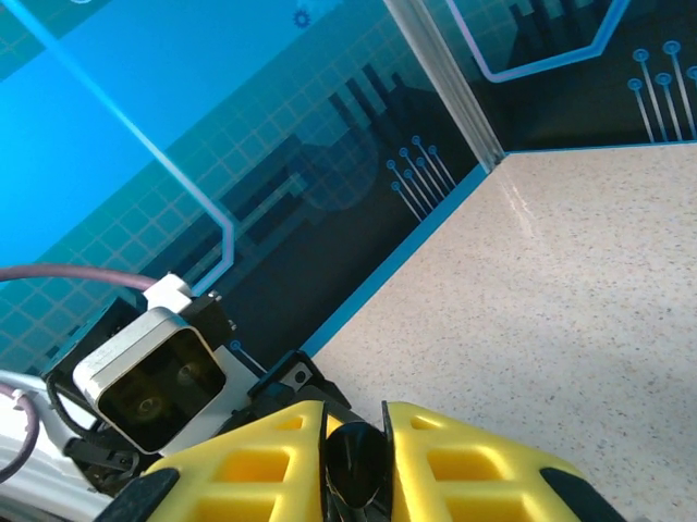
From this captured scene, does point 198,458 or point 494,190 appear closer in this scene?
point 198,458

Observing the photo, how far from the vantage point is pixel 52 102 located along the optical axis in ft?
1.954

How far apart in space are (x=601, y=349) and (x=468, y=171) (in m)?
0.568

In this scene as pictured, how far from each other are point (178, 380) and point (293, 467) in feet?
0.379

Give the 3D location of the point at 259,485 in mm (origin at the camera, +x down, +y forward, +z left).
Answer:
(31, 59, 13)

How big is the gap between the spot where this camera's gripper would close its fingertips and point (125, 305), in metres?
0.204

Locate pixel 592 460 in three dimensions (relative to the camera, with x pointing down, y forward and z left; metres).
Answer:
(0.167, 0.359, -0.207)

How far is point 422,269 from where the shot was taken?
29.20 inches

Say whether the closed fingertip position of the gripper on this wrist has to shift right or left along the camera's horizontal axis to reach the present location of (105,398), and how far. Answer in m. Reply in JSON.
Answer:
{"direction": "left", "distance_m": 0.084}

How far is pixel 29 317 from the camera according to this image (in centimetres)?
62.8

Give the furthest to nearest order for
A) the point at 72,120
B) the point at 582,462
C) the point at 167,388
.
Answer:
1. the point at 72,120
2. the point at 582,462
3. the point at 167,388

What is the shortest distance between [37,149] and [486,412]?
0.687 metres

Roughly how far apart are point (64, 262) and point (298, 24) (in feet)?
1.756

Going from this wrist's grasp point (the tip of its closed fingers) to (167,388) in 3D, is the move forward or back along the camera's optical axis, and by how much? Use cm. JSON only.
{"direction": "forward", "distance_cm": 6.8}

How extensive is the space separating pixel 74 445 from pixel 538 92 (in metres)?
0.790

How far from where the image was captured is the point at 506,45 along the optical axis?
2.295ft

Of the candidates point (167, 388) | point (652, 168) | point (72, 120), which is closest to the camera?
point (167, 388)

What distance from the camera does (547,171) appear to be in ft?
2.377

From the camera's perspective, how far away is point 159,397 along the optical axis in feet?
0.523

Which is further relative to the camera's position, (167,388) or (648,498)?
(648,498)

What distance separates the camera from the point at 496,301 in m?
0.571

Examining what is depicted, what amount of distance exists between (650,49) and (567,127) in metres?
0.191

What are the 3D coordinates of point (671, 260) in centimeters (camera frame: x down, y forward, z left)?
(-0.5, 45.2, -34.4)

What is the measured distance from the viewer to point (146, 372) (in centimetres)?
15.2

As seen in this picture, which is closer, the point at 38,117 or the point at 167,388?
the point at 167,388

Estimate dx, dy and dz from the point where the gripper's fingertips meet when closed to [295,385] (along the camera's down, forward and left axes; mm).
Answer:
(26, 121, 29)

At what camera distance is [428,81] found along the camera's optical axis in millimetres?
837
